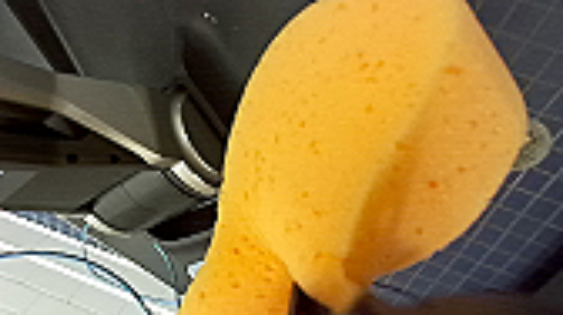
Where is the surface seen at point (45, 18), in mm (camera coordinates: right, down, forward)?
(-316, -196, 402)

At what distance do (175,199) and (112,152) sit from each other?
8.4 cm

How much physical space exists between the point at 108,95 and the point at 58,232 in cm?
107.2

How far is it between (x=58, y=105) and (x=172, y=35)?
16.7 centimetres

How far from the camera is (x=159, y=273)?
484 mm

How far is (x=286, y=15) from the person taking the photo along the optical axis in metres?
0.284

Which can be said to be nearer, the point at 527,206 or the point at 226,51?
the point at 226,51

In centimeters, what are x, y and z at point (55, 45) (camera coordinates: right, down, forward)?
(-30.2, -15.9, 40.2)

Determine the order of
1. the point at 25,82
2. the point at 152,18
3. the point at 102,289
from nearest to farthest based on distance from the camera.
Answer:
1. the point at 25,82
2. the point at 152,18
3. the point at 102,289

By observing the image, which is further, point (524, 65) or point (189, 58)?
point (524, 65)

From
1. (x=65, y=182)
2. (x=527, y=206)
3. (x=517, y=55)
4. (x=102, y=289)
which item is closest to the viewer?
(x=65, y=182)

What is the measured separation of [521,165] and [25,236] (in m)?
1.490

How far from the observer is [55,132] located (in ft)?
0.791

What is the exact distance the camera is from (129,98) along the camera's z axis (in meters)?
0.271

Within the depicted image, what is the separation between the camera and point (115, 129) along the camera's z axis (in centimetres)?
25.3

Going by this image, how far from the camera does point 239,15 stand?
295mm

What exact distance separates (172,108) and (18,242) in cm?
111.4

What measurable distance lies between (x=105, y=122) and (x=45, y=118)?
0.043 m

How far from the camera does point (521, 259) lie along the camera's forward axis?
72.7 centimetres

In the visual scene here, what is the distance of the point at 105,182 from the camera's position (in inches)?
11.75

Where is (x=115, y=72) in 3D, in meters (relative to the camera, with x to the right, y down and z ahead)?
(-0.214, -0.119, 0.395)

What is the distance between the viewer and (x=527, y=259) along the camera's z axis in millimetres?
723

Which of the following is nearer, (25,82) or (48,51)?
(25,82)
